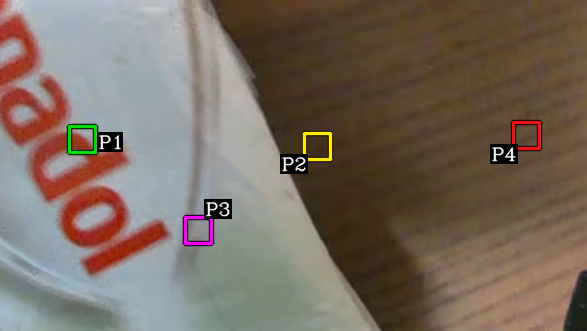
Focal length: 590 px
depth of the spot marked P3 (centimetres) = 8.0
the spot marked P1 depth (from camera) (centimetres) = 7.6
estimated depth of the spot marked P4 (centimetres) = 11.5
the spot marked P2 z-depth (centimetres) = 10.9
